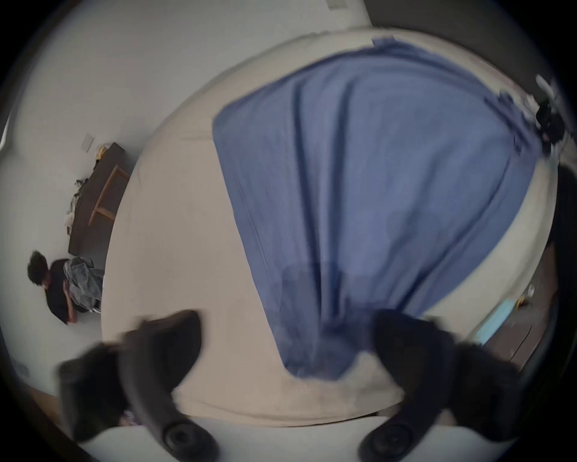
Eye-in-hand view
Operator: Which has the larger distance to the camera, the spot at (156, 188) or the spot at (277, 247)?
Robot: spot at (156, 188)
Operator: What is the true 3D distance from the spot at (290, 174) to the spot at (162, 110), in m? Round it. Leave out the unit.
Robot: 1.38
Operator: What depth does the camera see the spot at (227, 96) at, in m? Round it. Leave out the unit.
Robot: 0.41
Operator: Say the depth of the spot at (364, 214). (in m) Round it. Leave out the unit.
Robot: 0.14
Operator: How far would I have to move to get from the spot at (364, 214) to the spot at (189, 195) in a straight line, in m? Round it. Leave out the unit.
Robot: 0.26
